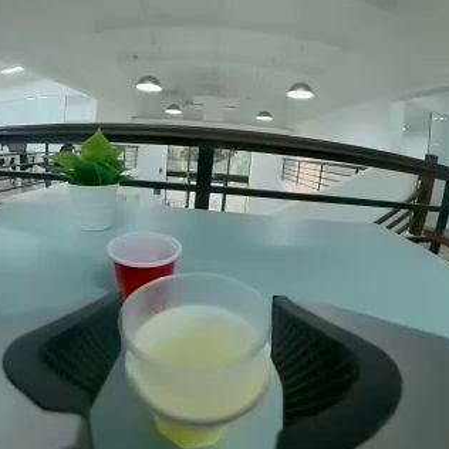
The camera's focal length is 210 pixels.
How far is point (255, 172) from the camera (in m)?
7.280
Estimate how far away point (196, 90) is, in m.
6.171
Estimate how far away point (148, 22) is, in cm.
354.8
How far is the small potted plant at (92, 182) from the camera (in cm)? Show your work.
Real size ≈ 12.0 cm
Edge pixels: (69, 192), (124, 170)
Size in pixels = √((124 − 69)² + (192 − 170)²) = 59 px
Depth = focal length × real size ÷ size in pixels = 210 × 12.0 ÷ 59 = 42.7 cm
